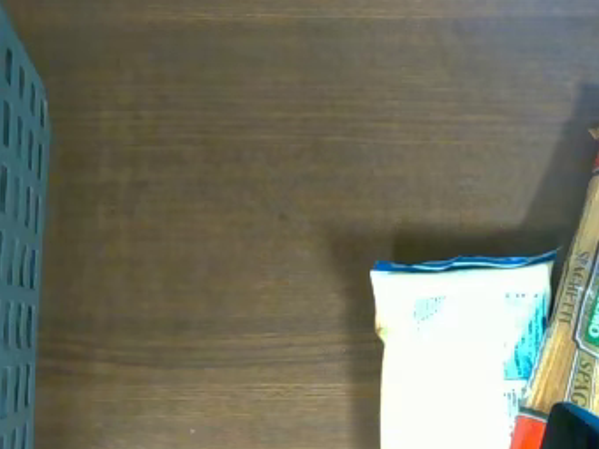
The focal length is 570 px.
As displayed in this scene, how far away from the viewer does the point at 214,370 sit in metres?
0.406

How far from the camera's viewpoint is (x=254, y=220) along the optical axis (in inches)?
16.91

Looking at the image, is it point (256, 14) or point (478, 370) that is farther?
point (256, 14)

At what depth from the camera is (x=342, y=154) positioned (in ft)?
1.456

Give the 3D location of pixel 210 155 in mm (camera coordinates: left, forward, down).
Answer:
(69, 437, -53)

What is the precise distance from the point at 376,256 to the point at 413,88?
13.7 cm

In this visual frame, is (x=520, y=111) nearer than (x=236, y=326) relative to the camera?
No

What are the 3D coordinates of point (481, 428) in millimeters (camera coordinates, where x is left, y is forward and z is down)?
(-119, 379, 134)

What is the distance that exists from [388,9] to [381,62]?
0.152 ft

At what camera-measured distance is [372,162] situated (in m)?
0.444

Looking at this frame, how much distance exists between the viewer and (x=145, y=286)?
0.415m

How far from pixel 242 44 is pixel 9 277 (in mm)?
252

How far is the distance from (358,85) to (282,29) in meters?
0.076

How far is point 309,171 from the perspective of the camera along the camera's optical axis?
1.442ft

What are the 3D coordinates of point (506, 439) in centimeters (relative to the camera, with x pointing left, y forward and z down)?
(-13.4, 37.7, 14.0)

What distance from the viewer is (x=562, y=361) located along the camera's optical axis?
1.248 feet

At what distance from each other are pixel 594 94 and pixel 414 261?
0.199m

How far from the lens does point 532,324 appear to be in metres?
0.393

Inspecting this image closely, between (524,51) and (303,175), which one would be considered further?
(524,51)

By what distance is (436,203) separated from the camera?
1.445ft

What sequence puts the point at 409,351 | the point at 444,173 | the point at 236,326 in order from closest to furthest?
the point at 409,351, the point at 236,326, the point at 444,173

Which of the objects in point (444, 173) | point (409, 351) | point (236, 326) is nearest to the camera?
point (409, 351)

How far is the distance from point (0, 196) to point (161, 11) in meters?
0.227
